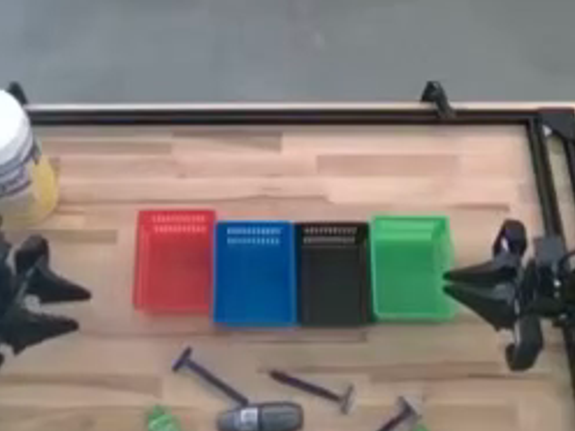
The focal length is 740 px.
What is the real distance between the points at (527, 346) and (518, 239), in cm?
14.8
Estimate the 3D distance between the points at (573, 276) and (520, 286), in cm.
7.3
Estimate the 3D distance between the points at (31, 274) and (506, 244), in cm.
58.5
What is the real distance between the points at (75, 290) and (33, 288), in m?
0.060
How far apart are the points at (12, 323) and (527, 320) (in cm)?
56.5
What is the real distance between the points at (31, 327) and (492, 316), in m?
0.535
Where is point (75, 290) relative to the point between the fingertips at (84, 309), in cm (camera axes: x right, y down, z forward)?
-1.5, -2.0, 1.7
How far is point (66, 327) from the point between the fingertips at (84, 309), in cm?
3.4
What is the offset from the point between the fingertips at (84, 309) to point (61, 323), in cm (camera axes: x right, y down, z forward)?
-2.0, 1.2, -2.9
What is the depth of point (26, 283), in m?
0.893
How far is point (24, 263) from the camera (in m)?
0.911
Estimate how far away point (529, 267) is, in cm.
86.5
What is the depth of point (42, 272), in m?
0.887
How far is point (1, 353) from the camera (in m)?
0.841
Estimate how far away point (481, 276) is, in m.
0.883
